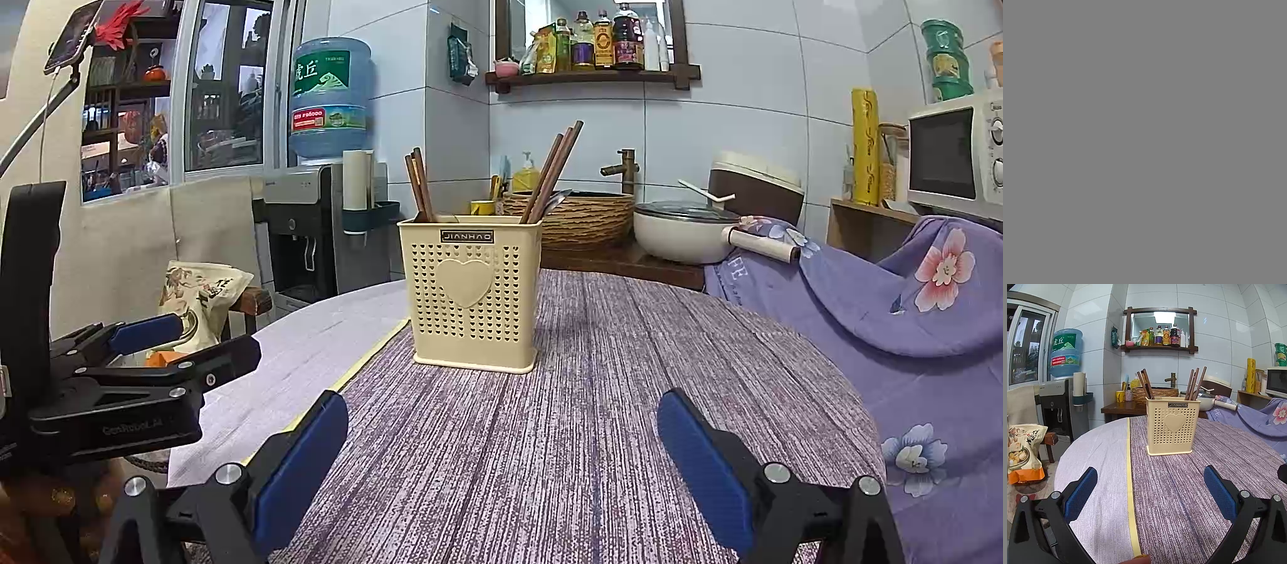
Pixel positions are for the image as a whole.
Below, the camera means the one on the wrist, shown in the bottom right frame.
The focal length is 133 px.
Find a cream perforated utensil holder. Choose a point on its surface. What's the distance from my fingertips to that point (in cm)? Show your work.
Where the fingertips would meet: at (1150, 463), depth ≈ 13.1 cm
Cream perforated utensil holder: at (1174, 426), depth ≈ 33.8 cm
Ahead = object depth - fingertip depth = 33.8 - 13.1 = 20.7 cm
Right of the fingertips ≈ 6.0 cm
Down from the fingertips ≈ -4.2 cm
Straight-line distance = √(ahead² + right² + down²) = √(20.7² + 6.0² + (-4.2)²) = 22.0 cm
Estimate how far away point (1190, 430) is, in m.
0.352
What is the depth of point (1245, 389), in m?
1.079
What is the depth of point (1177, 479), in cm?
26.9
